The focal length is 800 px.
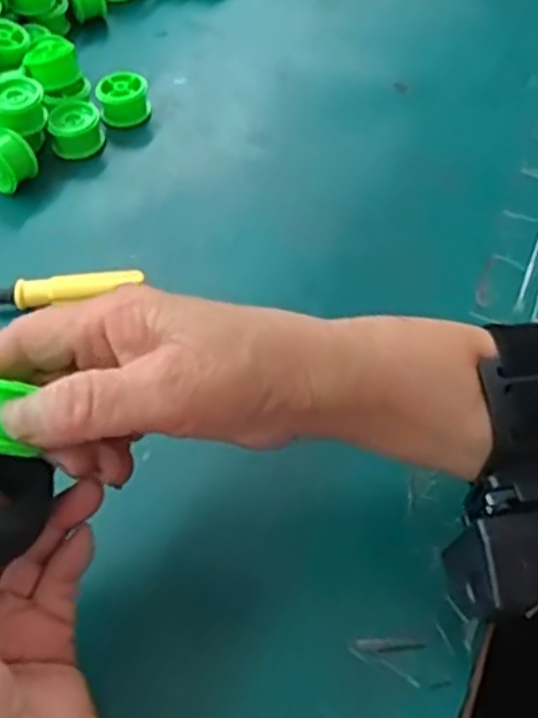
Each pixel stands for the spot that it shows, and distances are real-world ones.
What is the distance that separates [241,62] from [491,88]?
0.171 metres

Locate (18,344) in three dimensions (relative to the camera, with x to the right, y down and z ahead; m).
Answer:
(-0.087, -0.005, 0.274)

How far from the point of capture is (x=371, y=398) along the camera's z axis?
0.278 metres

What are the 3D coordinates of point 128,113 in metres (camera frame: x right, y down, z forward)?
(-0.093, -0.163, 0.511)

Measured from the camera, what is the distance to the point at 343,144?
0.497 metres

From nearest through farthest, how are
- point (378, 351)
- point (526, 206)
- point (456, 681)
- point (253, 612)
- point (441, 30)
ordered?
point (378, 351)
point (456, 681)
point (253, 612)
point (526, 206)
point (441, 30)

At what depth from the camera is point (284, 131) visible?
1.657ft

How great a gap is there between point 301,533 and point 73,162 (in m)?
0.275

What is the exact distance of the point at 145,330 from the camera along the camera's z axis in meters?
0.264

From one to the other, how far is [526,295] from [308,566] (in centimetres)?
17.8

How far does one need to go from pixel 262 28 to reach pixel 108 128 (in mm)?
152

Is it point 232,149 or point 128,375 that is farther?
point 232,149

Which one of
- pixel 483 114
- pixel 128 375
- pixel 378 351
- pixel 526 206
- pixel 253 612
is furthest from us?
pixel 483 114

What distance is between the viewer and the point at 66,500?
0.947 ft

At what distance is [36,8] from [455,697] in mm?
509

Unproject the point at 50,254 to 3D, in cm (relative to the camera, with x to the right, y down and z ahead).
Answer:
(-12.7, -6.1, 45.4)

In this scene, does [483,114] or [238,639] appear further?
[483,114]

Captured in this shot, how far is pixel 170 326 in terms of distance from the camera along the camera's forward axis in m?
0.260

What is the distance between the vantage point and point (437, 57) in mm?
553

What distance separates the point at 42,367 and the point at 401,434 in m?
0.130

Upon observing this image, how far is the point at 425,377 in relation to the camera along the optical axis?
0.280 metres

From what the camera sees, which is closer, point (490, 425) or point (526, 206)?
point (490, 425)

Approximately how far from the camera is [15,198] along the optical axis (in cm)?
46.9
